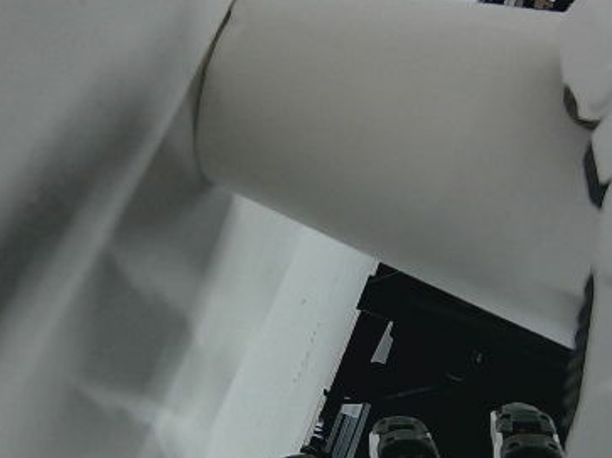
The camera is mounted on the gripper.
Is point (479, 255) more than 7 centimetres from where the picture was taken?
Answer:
Yes
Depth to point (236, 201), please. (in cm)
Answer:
Estimated at 18.9 centimetres.
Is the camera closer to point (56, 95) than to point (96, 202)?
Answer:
Yes
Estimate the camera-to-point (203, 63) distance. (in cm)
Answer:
I'd estimate 14.0 centimetres.
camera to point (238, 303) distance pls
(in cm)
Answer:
Around 23.2 centimetres.
